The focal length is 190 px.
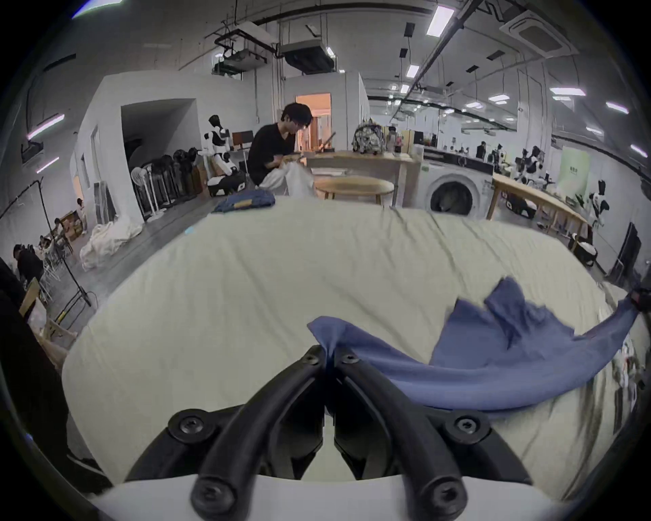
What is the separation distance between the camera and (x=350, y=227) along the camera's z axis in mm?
615

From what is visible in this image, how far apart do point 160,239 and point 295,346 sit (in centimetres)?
282.2

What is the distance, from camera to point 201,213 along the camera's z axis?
259.5cm

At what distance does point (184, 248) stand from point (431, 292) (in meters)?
0.702

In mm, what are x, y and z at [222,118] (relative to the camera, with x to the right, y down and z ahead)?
(-2634, -3622, 3582)

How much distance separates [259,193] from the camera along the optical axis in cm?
82.7

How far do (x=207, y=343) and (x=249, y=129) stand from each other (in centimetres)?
616.2

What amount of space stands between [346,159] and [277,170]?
54.7 cm

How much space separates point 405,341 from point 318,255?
286mm

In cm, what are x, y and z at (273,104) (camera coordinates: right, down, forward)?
(-151.0, -456.0, 428.4)

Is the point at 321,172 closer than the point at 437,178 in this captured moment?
No

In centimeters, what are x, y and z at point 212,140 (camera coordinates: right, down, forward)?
(-194.9, -207.3, 254.4)

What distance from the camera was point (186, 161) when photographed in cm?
305.3

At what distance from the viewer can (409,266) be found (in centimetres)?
44.3

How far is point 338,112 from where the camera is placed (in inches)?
184.60

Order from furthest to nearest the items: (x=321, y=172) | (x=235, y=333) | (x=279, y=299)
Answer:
1. (x=321, y=172)
2. (x=279, y=299)
3. (x=235, y=333)

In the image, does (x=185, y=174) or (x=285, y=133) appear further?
(x=185, y=174)

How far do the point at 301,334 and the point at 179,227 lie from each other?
2.884m

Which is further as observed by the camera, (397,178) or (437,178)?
(397,178)

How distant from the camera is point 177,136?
321.0 centimetres

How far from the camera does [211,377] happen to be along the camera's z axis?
0.225 metres

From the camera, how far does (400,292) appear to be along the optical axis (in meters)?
0.374

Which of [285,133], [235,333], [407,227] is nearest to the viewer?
[235,333]
